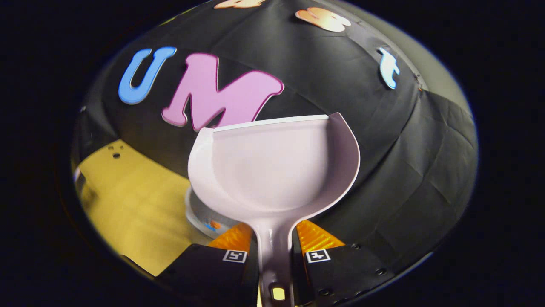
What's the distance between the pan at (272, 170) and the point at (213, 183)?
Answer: Best guess: 7.5 cm.
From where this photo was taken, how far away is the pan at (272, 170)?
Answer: It's 16.0 cm away.
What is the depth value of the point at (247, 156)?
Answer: Its depth is about 16.9 cm.
